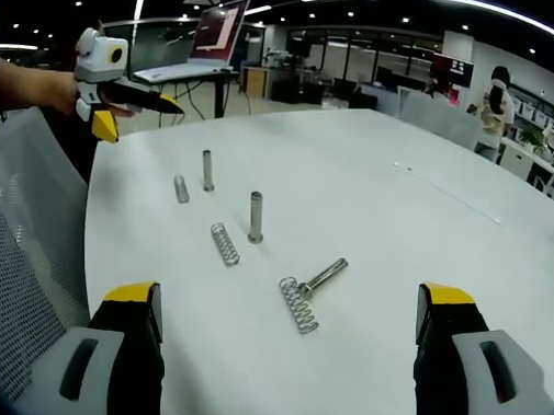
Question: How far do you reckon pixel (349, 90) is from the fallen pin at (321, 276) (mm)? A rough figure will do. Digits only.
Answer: 5326

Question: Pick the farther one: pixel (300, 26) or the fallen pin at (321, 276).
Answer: pixel (300, 26)

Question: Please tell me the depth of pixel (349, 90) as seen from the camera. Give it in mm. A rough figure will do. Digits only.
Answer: 4540

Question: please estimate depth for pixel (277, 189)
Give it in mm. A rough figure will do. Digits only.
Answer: 344

